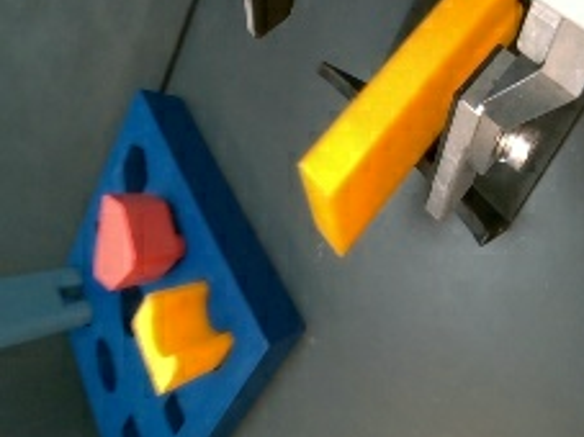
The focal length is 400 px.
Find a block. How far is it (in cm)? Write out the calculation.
Pixel: (176, 340)
Opposite edges: (142, 351), (206, 319)
Span in the image = sqrt((206 - 142)^2 + (351 - 319)^2) = 72 px
Physical span: about 5.1 cm
Depth = focal length * physical span / span in the image = 400 * 5.1 / 72 = 28.3 cm
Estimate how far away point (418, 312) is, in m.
0.284
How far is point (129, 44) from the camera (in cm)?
41.1
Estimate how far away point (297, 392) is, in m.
0.337
